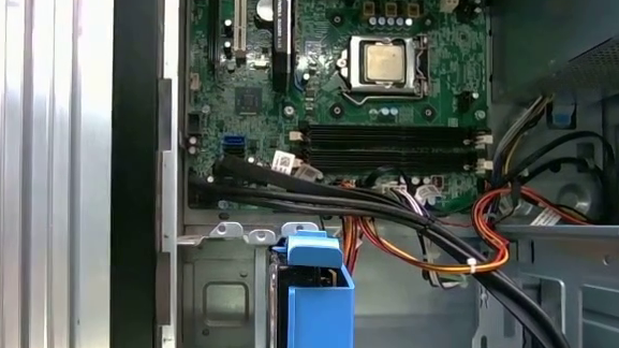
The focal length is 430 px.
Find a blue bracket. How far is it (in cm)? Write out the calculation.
Pixel: (322, 310)
Opposite edges: (289, 302), (353, 301)
Size in the image = √((353 − 289)² + (302 − 301)²) = 64 px
Real size ≈ 1.9 cm
Distance from the camera = focal length × real size / size in the image = 430 × 1.9 / 64 = 12.8 cm
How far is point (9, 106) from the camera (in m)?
0.346
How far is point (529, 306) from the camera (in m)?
0.245
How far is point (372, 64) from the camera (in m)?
0.337
